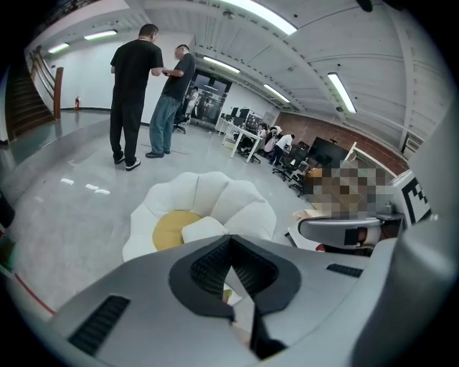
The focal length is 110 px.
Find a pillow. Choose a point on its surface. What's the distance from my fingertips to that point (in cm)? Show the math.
Where the fingertips would meet: at (237, 233), depth ≈ 11.0 cm
Pillow: at (202, 229), depth ≈ 53.3 cm
Forward = object depth − fingertip depth = 53.3 − 11.0 = 42.3 cm
Right of the fingertips ≈ -15.0 cm
Down from the fingertips ≈ 18.9 cm
Straight-line distance = √(forward² + right² + down²) = √(42.3² + (-15.0)² + 18.9²) = 48.7 cm
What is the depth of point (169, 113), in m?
1.23
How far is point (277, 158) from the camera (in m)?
3.77
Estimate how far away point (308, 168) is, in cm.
312.4
